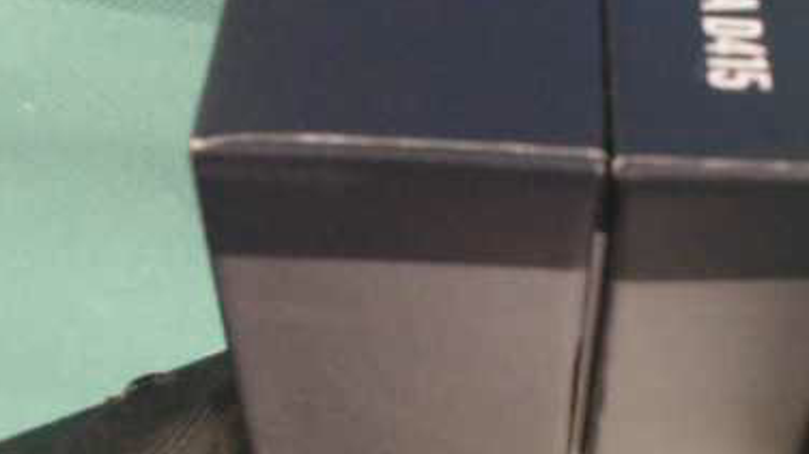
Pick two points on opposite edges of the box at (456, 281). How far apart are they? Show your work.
Real size ≈ 2.7 cm
Endpoints: (218, 281), (597, 281)
Apparent size = 597 - 218 = 379 px
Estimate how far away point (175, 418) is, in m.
0.119
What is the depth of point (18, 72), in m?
0.243
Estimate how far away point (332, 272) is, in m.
0.097
